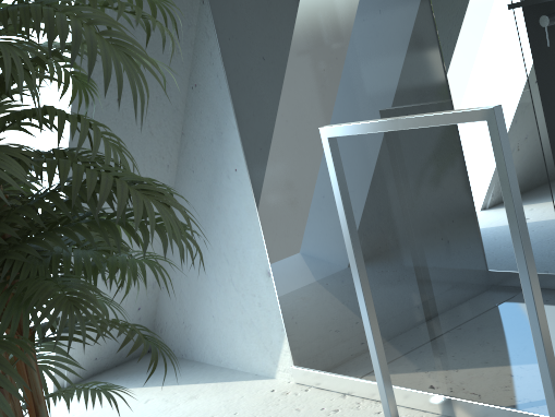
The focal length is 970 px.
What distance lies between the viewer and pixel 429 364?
2.73m

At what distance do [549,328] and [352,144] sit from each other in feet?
2.47

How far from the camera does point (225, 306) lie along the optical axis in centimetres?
354

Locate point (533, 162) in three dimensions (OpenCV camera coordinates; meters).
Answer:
(0.60, -0.11, 2.22)

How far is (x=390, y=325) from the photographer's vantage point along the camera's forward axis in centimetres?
281

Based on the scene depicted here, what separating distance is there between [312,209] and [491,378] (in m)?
0.76

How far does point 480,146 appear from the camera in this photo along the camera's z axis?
7.67ft

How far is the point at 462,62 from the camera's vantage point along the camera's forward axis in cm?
231

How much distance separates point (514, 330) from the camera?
95.5 inches

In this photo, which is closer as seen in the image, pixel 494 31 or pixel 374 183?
pixel 494 31

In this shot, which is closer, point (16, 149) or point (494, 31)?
point (16, 149)

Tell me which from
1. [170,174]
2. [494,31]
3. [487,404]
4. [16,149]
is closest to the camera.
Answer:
[16,149]

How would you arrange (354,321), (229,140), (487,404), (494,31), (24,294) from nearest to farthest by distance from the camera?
1. (24,294)
2. (494,31)
3. (487,404)
4. (354,321)
5. (229,140)

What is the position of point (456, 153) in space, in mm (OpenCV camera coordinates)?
(450, -138, 2409)

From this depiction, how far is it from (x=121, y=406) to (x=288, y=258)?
873 millimetres

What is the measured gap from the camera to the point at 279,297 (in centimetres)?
324

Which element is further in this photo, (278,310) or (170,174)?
(170,174)

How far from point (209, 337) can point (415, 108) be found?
1.54m

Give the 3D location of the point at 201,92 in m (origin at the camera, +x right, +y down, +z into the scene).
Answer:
(-0.26, -0.39, 3.28)

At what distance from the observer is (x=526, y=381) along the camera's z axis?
2.44 metres

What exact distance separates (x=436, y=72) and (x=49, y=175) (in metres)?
1.15

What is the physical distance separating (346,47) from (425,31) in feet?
1.03

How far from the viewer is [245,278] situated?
11.1 feet
